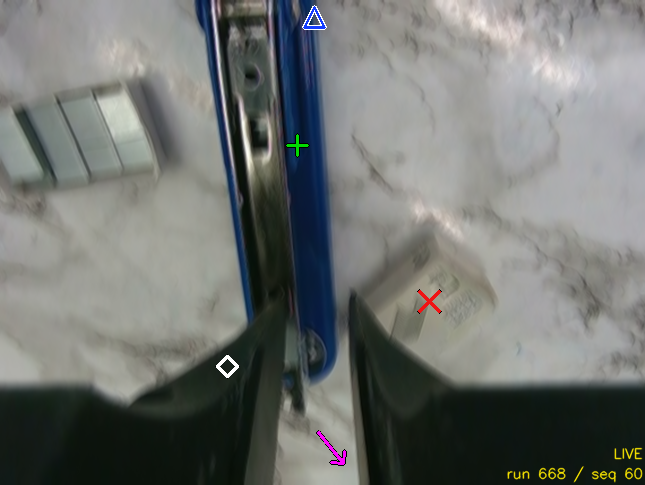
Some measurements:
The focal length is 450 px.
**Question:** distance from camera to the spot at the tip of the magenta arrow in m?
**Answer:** It's about 0.232 meters away.

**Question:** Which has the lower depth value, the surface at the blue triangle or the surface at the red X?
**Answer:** The surface at the blue triangle is in front.

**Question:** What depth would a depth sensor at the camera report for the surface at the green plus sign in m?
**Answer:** Depth: 0.139 meters.

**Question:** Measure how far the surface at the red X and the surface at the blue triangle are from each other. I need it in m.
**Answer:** Estimated: 0.101 meters.

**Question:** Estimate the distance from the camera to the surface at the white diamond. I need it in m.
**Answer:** Depth: 0.090 meters.

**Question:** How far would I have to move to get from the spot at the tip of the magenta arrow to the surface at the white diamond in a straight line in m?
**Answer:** Best guess: 0.172 meters.

